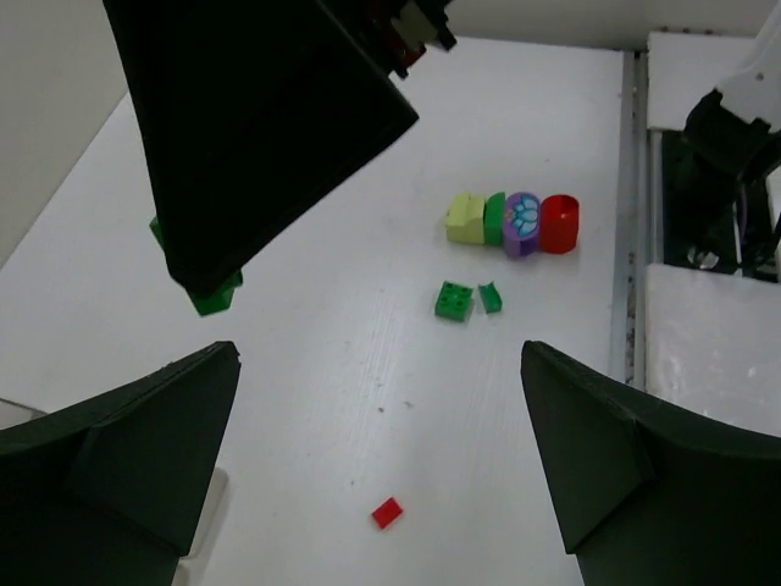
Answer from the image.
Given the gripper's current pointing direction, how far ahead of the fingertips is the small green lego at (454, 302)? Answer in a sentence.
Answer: I'd say 22 cm.
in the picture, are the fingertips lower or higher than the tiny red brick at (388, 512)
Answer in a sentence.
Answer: In the picture, the fingertips appear higher than the tiny red brick at (388, 512).
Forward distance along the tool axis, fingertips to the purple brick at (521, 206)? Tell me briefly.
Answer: 31 cm ahead.
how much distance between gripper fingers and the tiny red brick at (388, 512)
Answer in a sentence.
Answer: The gap is 31 cm.
